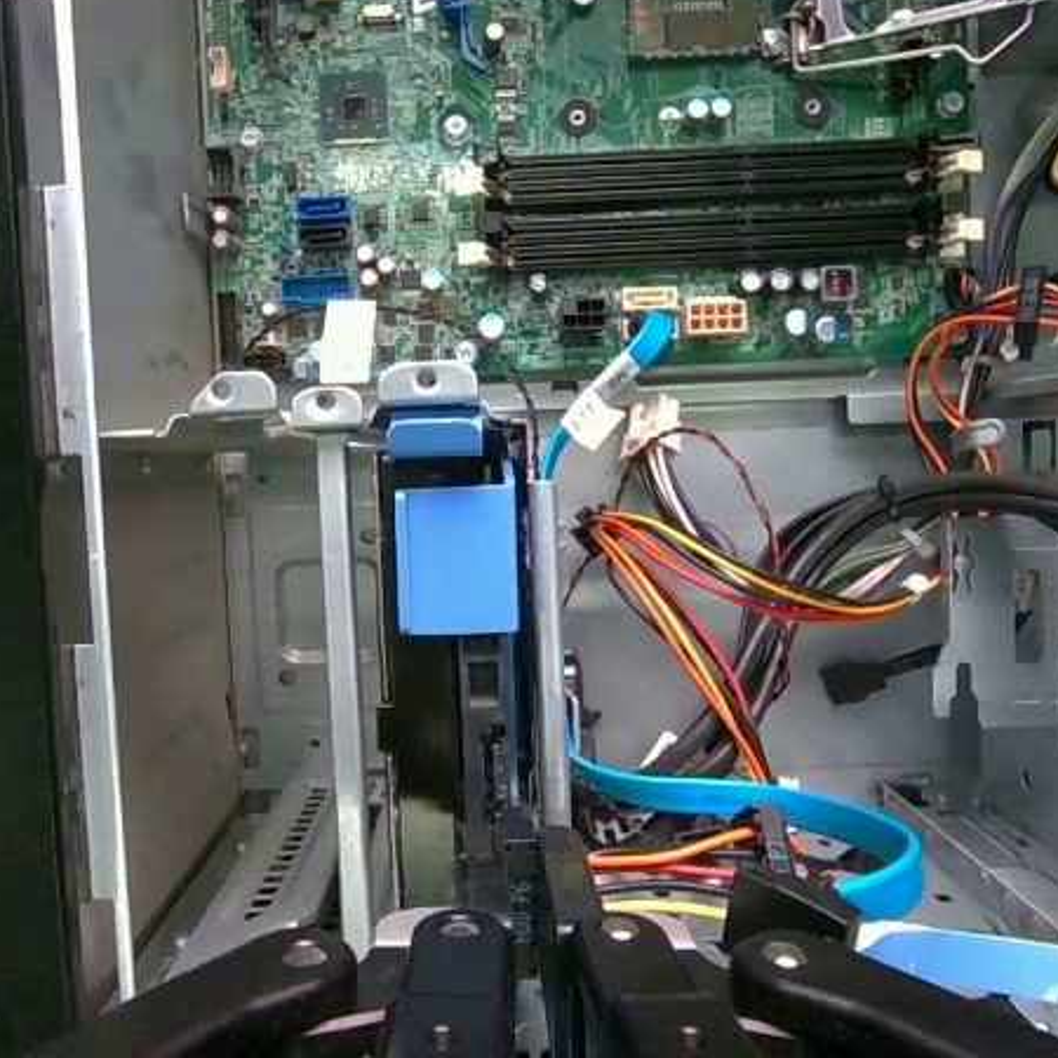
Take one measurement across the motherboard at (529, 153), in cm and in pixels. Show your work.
Actual span ≈ 23.1 cm
Endpoints: (210, 153), (965, 153)
Span in the image = 965 − 210 = 755 px
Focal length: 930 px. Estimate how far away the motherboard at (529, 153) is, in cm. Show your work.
Distance = focal length × actual span ÷ span in the image = 930 × 23.1 ÷ 755 = 28.5 cm
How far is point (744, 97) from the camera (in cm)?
29.6
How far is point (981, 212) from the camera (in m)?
0.301
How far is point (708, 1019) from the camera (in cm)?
8.8
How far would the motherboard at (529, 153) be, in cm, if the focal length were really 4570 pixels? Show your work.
Distance = focal length × actual span ÷ span in the image = 4570 × 23.1 ÷ 755 = 139.8 cm
